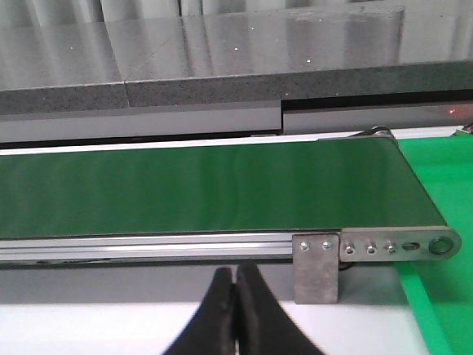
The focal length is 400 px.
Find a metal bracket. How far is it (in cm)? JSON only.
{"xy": [315, 250], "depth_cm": 28.9}
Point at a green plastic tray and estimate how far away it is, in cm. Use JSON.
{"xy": [451, 293], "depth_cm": 30.5}
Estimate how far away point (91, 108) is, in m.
0.579
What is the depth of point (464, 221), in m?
0.377
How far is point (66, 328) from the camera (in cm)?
32.6
